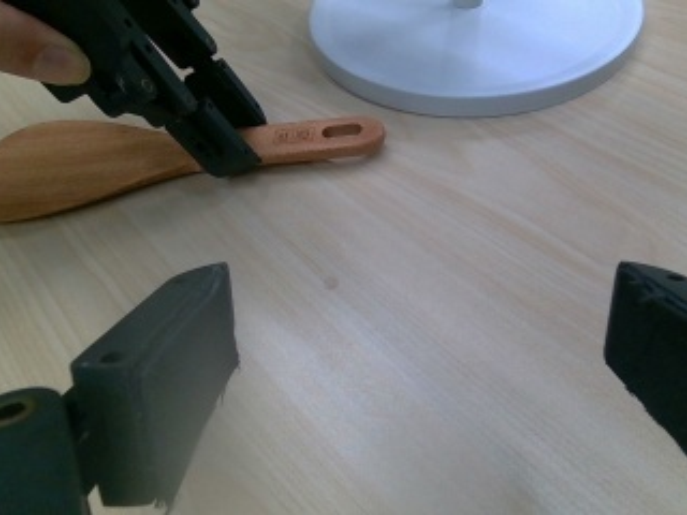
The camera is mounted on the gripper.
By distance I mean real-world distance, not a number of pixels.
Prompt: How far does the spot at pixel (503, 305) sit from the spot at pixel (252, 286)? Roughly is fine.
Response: 10 cm

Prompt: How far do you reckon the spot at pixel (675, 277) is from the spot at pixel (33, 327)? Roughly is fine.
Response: 23 cm

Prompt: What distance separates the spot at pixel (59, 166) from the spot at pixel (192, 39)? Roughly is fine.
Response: 10 cm

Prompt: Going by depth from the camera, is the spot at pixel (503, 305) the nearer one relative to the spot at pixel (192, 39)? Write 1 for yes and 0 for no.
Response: 1

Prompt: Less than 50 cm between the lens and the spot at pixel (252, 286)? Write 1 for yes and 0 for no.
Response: 1

